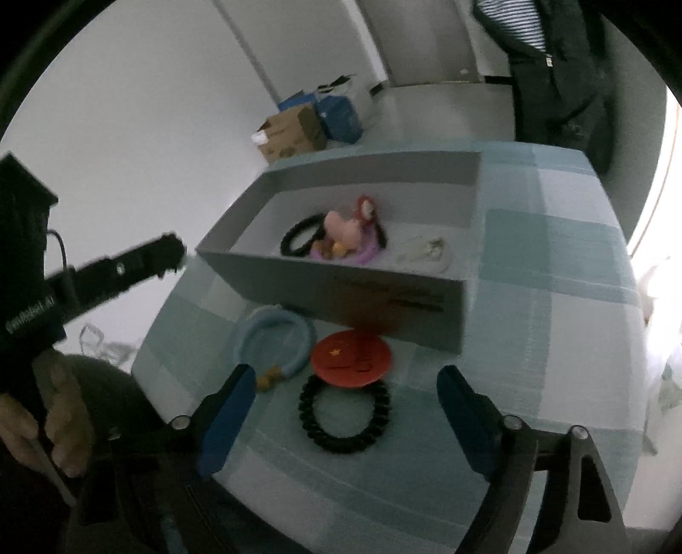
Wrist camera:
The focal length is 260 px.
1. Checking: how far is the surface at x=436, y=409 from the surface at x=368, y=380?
1.5 inches
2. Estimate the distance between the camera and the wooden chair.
I can't answer that: there isn't a wooden chair in the photo.
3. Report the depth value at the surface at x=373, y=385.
5.1 inches
